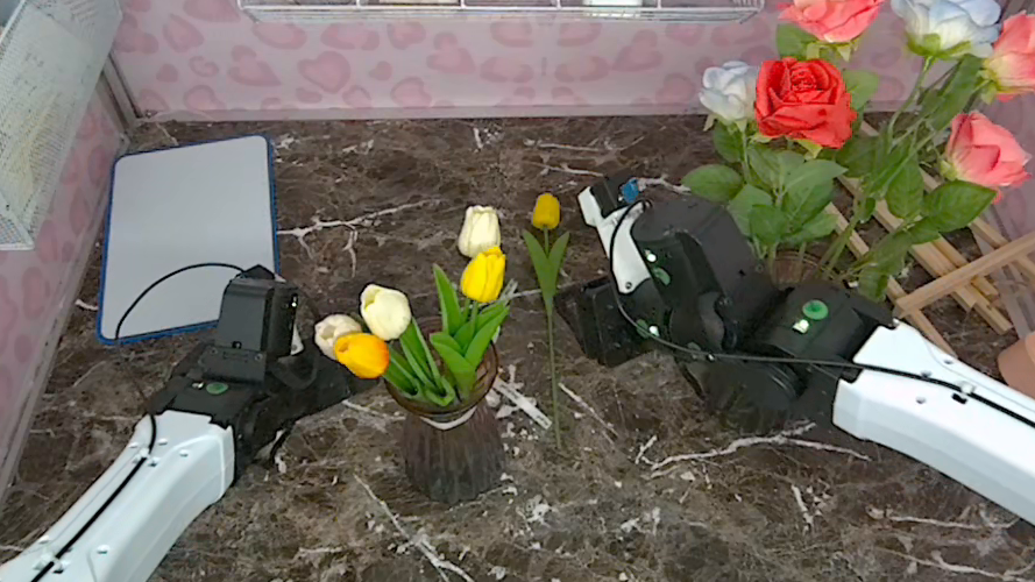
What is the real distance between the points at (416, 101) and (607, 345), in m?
0.662
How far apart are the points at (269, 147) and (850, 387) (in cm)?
88.3
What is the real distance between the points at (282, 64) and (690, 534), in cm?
79.1
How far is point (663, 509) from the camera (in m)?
0.880
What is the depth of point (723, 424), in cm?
92.4
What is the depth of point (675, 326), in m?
0.634
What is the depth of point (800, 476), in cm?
89.7
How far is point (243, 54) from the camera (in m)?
1.201
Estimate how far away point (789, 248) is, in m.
0.786
